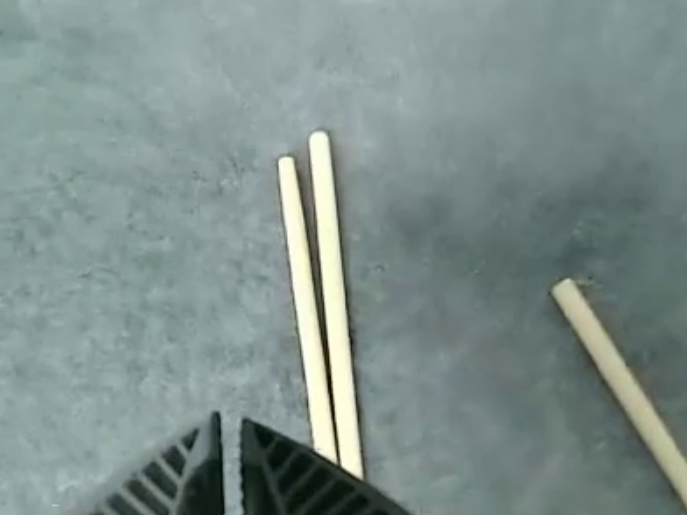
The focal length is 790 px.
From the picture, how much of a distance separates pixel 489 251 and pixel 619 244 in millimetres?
33

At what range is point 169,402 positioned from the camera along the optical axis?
0.678ft

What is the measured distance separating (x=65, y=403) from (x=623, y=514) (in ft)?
0.488

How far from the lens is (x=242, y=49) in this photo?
21.5cm

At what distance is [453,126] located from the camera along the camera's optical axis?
21.4 cm

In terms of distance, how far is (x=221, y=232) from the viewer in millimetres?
211

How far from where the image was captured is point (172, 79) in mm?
214

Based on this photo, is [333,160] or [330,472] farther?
[333,160]

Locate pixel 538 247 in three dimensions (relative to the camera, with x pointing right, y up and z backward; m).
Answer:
(0.051, 0.002, -0.211)

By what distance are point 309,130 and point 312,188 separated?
0.015m

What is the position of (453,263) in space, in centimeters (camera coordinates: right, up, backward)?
(2.9, -0.2, -21.1)

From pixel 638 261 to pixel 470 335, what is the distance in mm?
47

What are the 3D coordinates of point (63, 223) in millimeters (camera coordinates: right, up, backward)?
(-76, 9, -211)

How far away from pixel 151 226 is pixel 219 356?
1.55 inches

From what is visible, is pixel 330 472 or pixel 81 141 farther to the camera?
pixel 81 141

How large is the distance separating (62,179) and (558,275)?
0.134 metres

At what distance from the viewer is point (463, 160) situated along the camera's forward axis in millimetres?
213

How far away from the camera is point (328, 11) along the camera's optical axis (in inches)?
8.53

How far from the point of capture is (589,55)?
216 millimetres

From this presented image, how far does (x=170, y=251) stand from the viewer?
0.689 feet
